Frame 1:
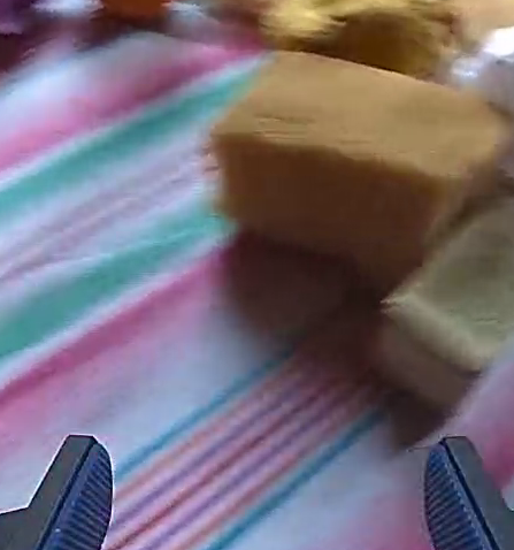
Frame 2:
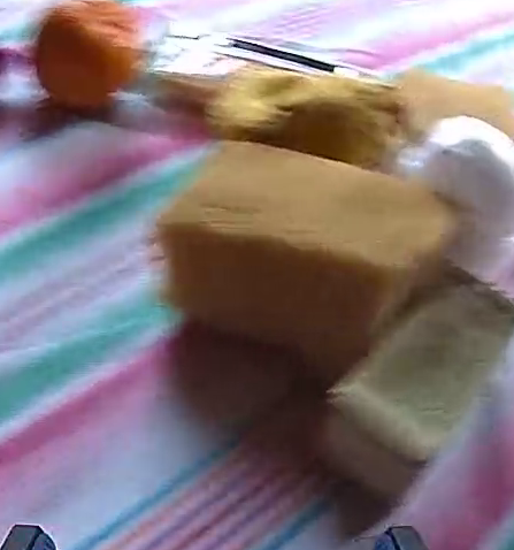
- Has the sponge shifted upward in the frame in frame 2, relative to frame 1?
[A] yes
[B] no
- [B] no
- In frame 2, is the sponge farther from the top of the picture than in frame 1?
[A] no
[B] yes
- [B] yes
